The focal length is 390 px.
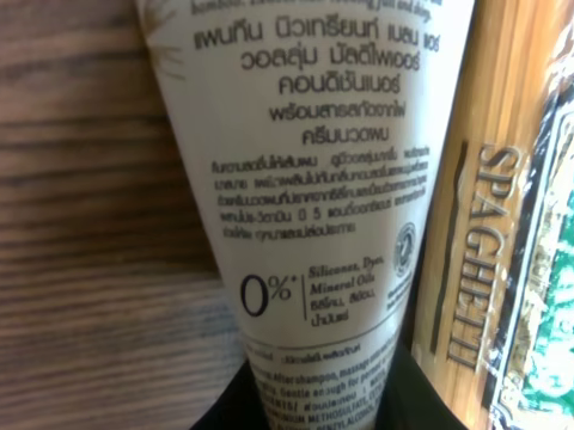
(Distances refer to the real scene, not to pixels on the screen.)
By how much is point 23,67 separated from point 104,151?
23 mm

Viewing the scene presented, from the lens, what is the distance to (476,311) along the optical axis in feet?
0.290

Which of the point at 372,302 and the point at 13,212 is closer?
the point at 372,302

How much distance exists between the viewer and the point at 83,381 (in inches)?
4.74

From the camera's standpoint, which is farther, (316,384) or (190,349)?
(190,349)

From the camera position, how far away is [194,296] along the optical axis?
112 millimetres

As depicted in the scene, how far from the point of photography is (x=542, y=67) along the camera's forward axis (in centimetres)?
7.1

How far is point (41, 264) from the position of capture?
0.349 ft

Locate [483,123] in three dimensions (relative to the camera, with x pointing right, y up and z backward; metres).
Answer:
(0.042, 0.020, -0.080)

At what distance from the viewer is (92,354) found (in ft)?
0.384

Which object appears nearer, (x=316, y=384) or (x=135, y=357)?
(x=316, y=384)

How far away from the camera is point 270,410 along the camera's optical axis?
0.062 m

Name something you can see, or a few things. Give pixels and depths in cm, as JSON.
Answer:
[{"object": "conditioner tube", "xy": [309, 179], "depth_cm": 5.2}]

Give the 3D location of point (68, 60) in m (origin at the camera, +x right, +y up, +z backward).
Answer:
(-0.048, 0.034, -0.089)

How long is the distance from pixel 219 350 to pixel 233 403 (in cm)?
5.9

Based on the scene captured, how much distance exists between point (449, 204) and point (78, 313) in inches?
4.05

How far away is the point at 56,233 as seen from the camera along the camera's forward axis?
103 millimetres

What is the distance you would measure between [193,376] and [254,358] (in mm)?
67
